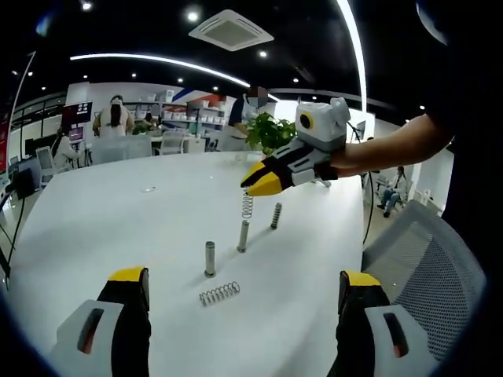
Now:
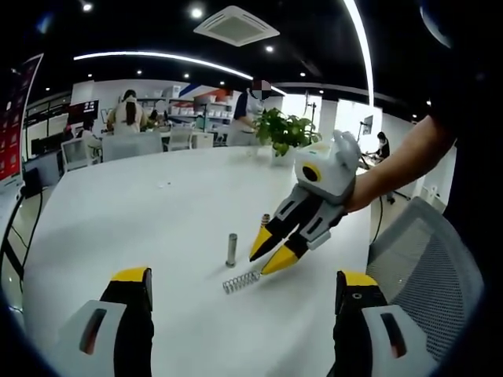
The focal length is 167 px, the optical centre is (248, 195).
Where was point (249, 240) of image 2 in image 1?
[232, 248]
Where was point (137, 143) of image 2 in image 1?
[127, 146]
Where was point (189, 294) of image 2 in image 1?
[165, 303]
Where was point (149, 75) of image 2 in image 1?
[144, 78]
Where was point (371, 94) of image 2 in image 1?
[364, 100]
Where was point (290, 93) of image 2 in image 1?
[283, 99]
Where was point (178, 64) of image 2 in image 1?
[172, 67]
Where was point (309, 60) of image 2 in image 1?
[302, 65]
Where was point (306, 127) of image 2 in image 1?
hidden
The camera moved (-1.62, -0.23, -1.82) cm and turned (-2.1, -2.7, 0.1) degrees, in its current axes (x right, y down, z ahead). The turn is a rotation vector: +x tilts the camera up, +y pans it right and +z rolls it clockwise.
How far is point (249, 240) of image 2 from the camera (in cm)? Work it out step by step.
Same point in image 1: (232, 248)
Lens distortion: small
With the camera's turn undone = (232, 248) rotated by (2.1, 2.7, -0.1) degrees = (240, 241)
Disparity in x = 240 - 249 = -9 px, too small to triangulate
Depth by eye ~ 30.3 cm
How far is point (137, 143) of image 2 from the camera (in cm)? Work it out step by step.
Same point in image 1: (127, 146)
Lens distortion: too large to triangulate
Depth by eye ~ 89.0 cm
